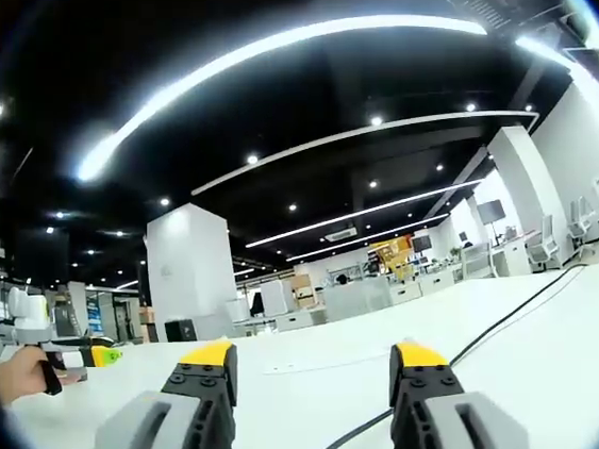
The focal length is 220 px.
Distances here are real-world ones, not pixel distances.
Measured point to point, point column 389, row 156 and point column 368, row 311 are 307cm apart.
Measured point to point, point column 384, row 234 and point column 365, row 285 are 463cm apart.
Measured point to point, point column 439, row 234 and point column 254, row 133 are 560cm apart.
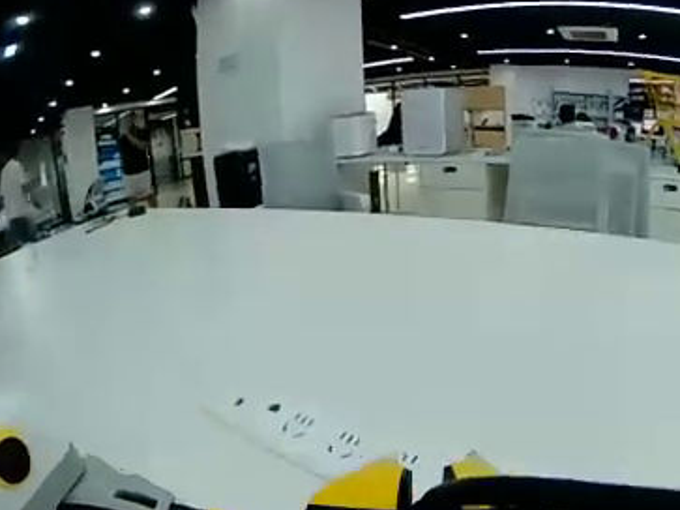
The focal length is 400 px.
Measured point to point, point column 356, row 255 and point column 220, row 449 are 41cm apart.
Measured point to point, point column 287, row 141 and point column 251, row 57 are 72cm apart.
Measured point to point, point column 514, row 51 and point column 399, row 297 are 561cm apart.
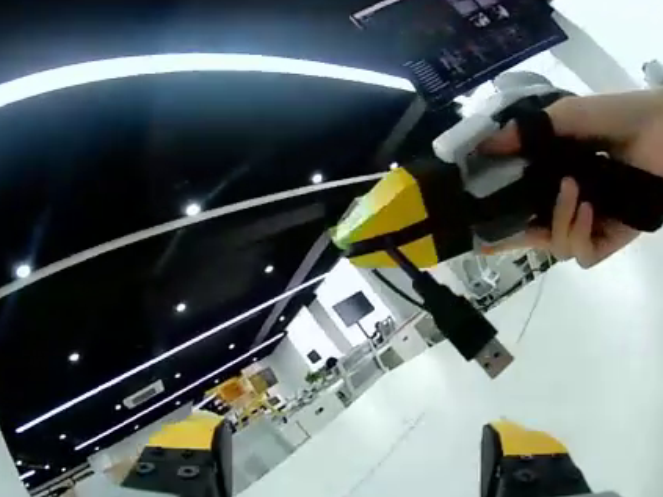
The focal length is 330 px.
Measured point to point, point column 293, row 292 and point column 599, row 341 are 572cm apart.
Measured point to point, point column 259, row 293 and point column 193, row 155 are 338cm apart.
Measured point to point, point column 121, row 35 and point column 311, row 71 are 135cm apart.
